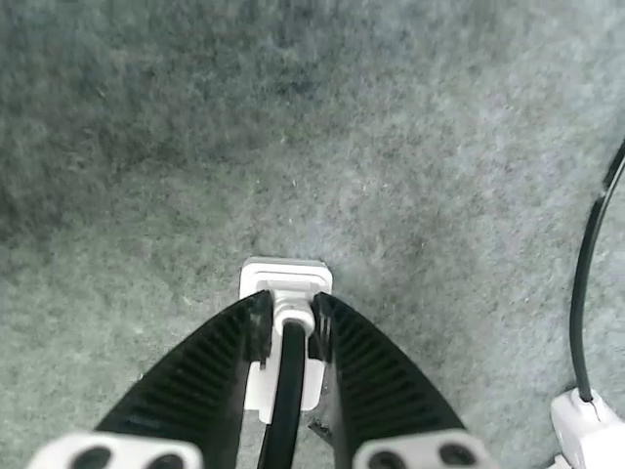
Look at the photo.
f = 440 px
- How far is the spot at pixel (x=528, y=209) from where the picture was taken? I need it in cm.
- It's 14.3 cm away.
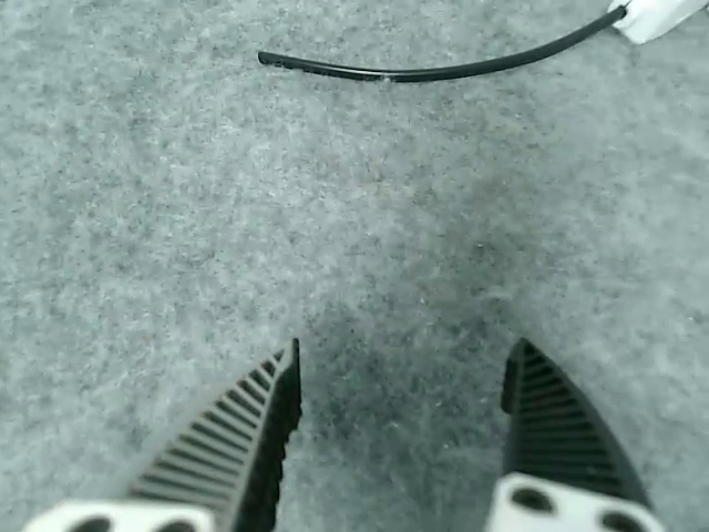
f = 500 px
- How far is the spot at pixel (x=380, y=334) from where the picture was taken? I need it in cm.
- It's 15.5 cm away.
